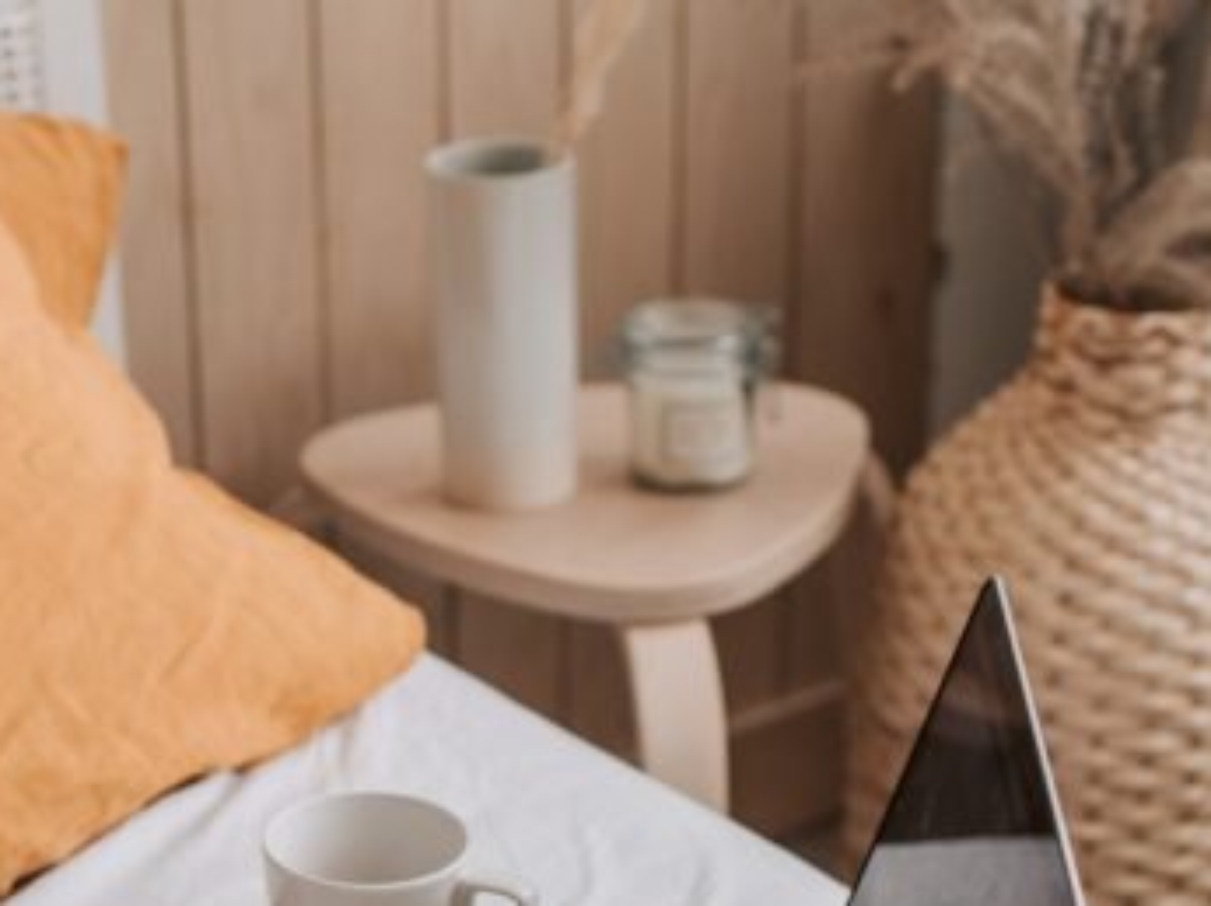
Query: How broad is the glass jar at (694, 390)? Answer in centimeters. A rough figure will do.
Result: Something like 6 cm.
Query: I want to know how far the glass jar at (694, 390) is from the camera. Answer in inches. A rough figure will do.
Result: It's roughly 85 in from the lens.
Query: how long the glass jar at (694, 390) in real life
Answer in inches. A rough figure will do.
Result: 4 in.
